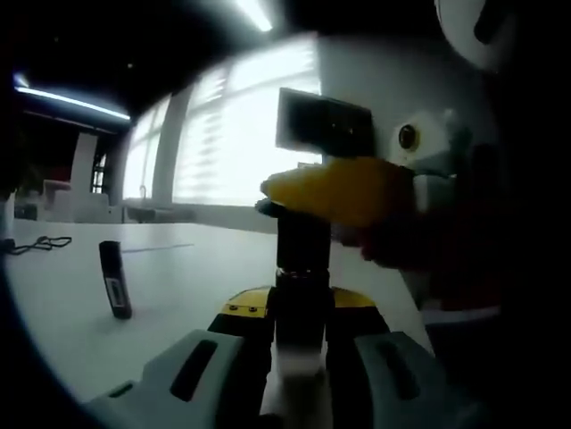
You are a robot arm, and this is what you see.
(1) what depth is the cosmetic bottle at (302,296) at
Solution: 0.09 metres.
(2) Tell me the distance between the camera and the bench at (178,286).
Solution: 0.26 metres.
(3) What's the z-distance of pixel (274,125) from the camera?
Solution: 1.51 metres.
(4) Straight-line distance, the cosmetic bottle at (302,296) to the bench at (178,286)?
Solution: 0.28 metres.
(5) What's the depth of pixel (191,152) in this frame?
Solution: 1.96 metres.
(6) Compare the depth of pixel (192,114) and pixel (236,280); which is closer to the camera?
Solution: Pixel (236,280).
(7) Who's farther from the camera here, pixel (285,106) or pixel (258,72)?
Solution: Pixel (258,72).
